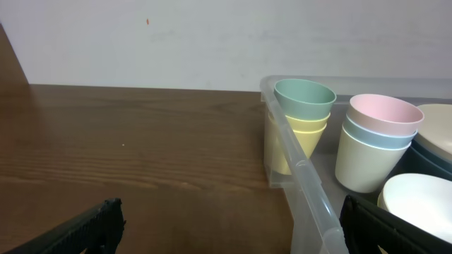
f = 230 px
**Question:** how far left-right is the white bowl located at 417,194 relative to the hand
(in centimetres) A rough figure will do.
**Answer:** Right 20 cm.

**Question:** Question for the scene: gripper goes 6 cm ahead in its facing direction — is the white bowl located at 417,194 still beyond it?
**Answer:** Yes.

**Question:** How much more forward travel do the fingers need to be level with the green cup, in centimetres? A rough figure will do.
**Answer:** 17 cm.

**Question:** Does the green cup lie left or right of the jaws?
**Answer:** Right.

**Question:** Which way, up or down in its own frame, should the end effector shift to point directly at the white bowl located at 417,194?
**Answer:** Down.

